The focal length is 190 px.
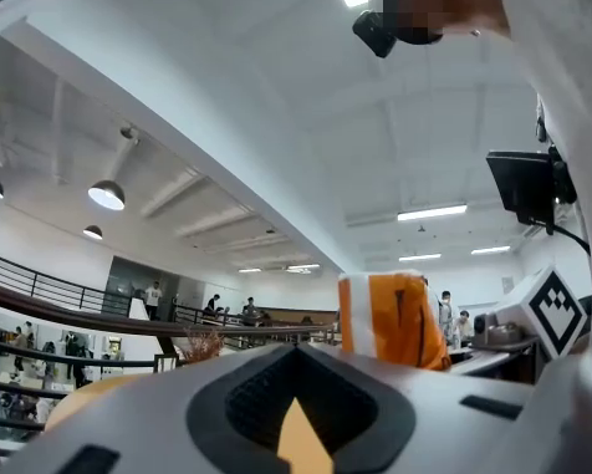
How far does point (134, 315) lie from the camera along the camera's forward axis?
3279 mm

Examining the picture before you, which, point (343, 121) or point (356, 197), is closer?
point (343, 121)

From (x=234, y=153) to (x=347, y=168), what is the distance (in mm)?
2139

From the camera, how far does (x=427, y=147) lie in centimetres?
228.3

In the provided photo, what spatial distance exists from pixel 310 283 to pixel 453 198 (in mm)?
4169

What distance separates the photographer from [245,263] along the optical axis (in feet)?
19.245

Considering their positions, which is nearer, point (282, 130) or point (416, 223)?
point (282, 130)

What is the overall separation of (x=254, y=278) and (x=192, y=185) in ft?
10.725

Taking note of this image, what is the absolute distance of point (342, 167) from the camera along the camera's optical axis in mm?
2876

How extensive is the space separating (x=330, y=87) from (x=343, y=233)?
2.546m

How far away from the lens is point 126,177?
9.625 ft

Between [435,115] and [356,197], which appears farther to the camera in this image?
[356,197]

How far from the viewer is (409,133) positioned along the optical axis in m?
2.161

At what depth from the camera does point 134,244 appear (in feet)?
13.111

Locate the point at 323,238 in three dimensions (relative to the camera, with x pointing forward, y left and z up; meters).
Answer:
(2.520, -0.379, -0.015)

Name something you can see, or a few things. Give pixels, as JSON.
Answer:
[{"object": "packet", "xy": [392, 321]}]

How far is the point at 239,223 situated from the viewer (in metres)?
4.395

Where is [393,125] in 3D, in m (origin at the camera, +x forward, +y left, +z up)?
(2.090, -1.250, 1.453)
